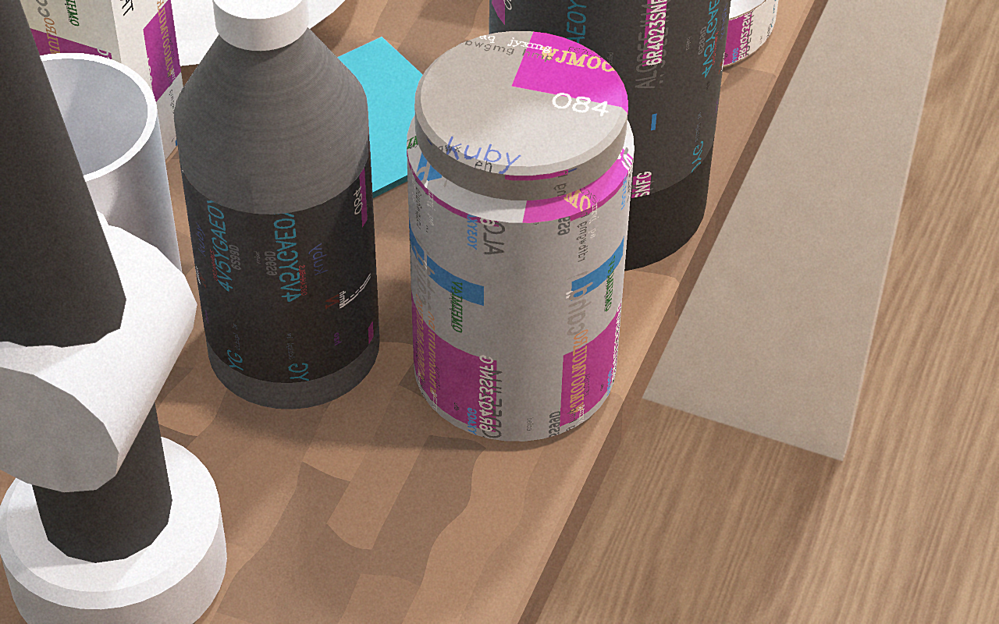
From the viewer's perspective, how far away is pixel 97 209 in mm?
695

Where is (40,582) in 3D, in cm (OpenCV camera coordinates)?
(-14.7, 8.6, 65.4)

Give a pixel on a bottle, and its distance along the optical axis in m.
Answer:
(279, 207), 0.670 m

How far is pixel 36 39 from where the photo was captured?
783mm

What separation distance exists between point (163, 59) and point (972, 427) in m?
1.16

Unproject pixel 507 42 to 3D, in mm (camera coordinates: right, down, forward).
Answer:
(3, -89, 676)

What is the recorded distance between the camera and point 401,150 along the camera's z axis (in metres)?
0.83

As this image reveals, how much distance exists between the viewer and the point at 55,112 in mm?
547

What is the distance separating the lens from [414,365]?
29.53 inches

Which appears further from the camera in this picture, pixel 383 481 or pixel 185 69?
pixel 185 69

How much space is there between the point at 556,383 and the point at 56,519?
0.581ft

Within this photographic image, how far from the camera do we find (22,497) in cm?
67.5

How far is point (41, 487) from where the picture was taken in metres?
0.64

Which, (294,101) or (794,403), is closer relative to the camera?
(294,101)

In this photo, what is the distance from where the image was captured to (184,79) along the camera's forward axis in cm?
86.7

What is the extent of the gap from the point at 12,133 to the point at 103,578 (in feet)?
0.59

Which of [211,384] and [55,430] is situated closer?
[55,430]

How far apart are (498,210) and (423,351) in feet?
0.30
